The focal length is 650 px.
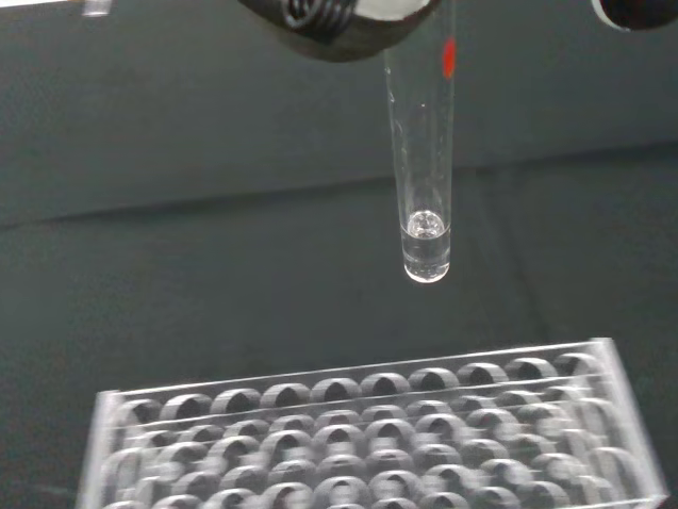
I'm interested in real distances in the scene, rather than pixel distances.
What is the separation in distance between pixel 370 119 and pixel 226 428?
0.987ft

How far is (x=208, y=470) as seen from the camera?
1.166ft

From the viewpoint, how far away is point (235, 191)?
51.3 centimetres

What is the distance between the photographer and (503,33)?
0.624 m

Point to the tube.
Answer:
[424, 160]

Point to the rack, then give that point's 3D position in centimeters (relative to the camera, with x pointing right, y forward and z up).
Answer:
(370, 436), at (1.8, 36.5, -10.2)

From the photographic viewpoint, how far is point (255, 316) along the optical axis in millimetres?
435

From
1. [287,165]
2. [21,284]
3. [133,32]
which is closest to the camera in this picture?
[21,284]

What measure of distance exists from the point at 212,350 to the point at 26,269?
6.37 inches

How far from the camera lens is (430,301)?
1.421 ft

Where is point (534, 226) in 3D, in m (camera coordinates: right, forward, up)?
(0.141, 0.470, 0.020)

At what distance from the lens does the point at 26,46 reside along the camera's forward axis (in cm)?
66.6

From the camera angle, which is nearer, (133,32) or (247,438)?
(247,438)

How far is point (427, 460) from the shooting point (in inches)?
14.00

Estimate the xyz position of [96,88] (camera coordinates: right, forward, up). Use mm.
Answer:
(-225, 611, 154)

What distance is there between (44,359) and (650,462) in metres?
0.369

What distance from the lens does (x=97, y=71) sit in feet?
2.060

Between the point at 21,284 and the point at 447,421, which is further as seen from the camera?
the point at 21,284

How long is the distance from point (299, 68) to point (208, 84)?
0.086 metres
